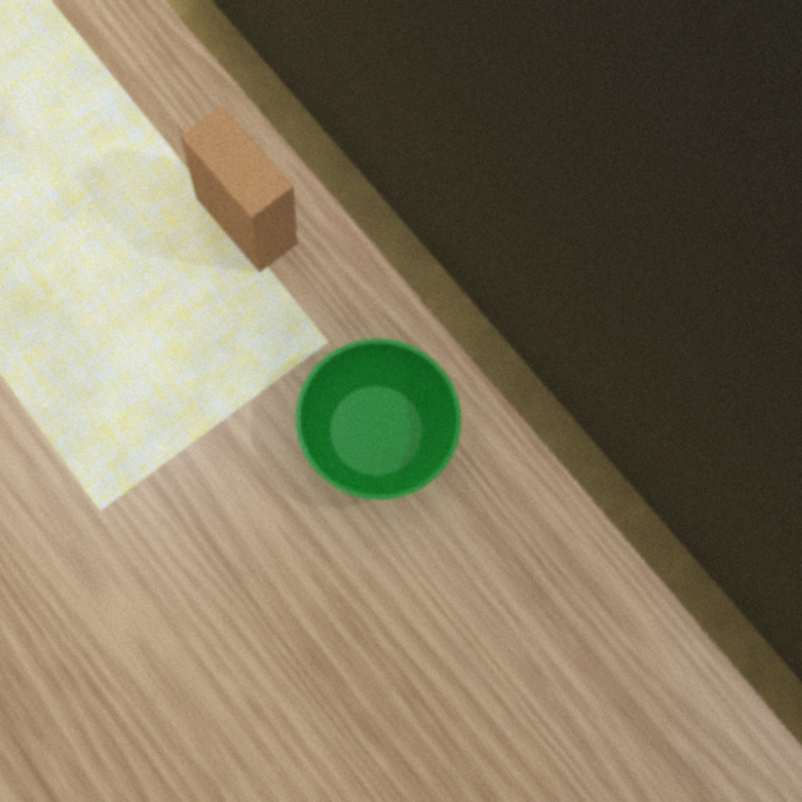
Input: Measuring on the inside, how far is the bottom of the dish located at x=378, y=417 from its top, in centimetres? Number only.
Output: 4.1
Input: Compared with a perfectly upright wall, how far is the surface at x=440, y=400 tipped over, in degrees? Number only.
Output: 27
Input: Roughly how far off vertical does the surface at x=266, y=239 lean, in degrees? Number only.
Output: 0
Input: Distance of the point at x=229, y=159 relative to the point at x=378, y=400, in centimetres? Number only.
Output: 21.8
